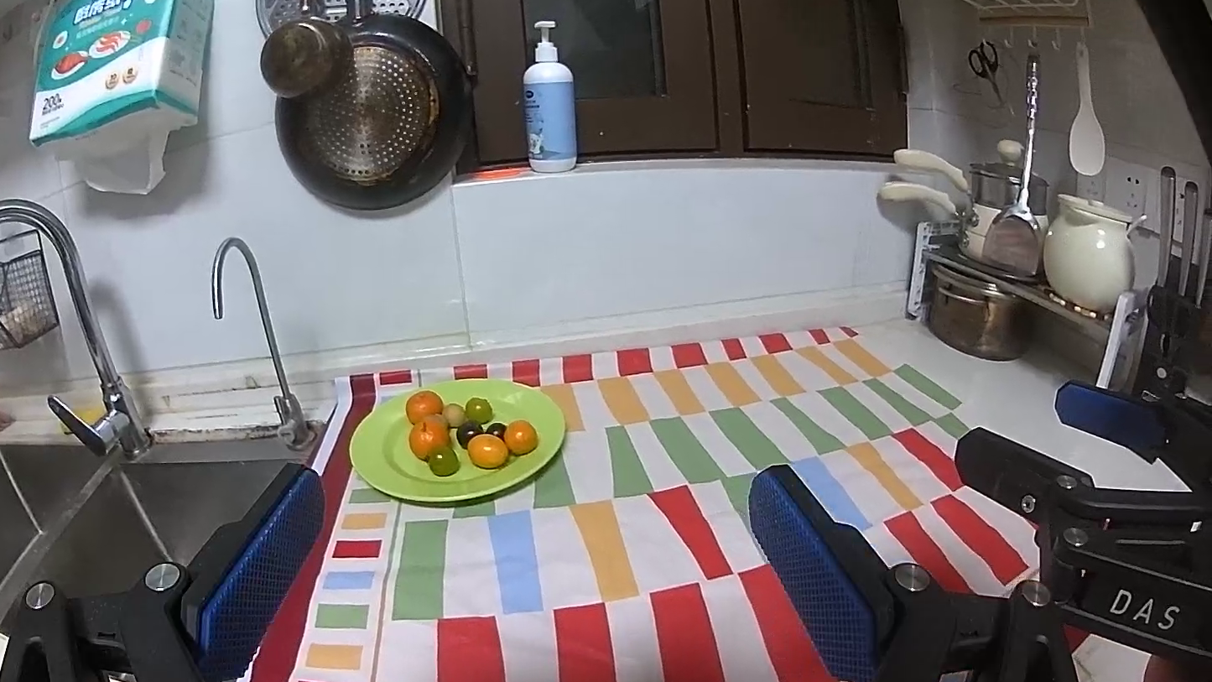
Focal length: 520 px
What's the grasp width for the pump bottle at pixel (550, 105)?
2.4 inches
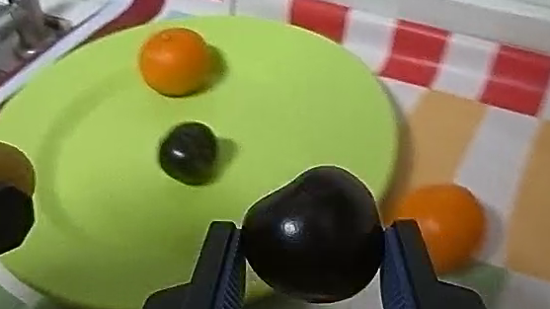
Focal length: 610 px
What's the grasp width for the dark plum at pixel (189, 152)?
1.2 inches
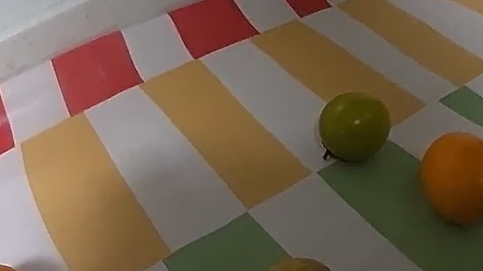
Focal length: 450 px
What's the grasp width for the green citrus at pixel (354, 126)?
1.2 inches
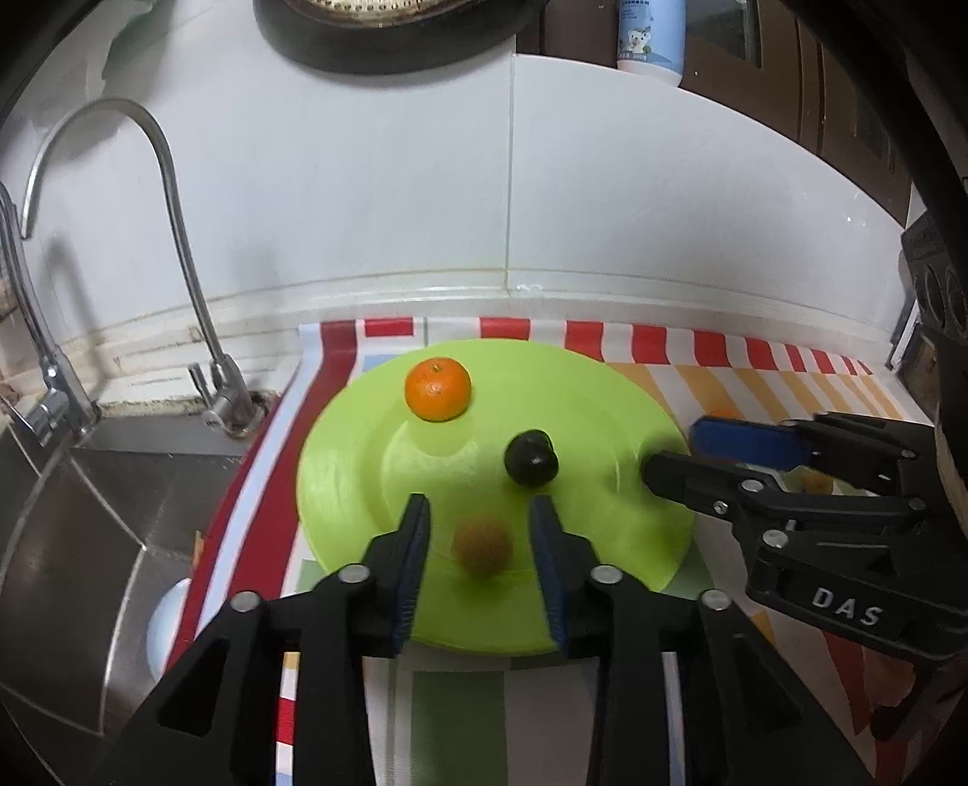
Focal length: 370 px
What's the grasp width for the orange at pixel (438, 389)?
1.6 inches
